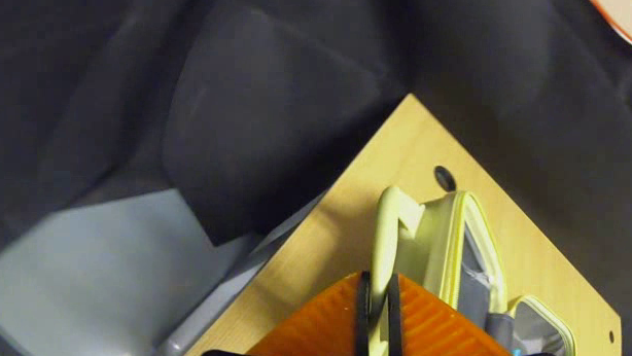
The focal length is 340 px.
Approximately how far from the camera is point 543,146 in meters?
0.46

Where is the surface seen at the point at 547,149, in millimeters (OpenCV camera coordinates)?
(398, -44, 462)

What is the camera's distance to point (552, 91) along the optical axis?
15.19 inches

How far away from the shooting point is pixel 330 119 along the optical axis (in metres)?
0.62

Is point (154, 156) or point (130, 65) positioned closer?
point (130, 65)

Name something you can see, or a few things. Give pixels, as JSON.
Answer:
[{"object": "suitcase", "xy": [460, 253]}]

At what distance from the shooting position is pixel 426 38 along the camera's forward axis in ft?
1.46

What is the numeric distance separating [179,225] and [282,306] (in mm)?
713

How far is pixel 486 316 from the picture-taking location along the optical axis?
0.919 ft

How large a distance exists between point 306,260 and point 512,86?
42.1 centimetres

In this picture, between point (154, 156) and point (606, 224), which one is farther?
point (154, 156)

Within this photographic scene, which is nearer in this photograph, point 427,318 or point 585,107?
point 427,318

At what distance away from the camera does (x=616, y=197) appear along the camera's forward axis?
43.3cm

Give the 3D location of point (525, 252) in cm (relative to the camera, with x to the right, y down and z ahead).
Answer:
(39.1, 18.2, 52.4)

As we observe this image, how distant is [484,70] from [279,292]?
451 mm

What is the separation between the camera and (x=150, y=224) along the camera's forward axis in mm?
819

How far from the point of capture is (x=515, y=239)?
52.9cm

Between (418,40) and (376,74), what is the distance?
4.38 inches
